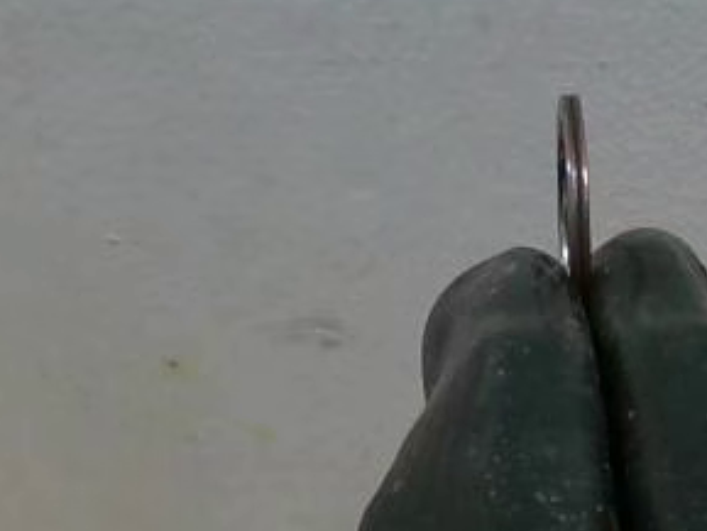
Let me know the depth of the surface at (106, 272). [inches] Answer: 16 in.
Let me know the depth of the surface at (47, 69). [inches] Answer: 14 in.
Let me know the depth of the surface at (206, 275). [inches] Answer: 15 in.
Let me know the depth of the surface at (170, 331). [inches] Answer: 16 in.
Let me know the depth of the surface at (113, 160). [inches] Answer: 14 in.
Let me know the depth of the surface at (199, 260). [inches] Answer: 15 in.
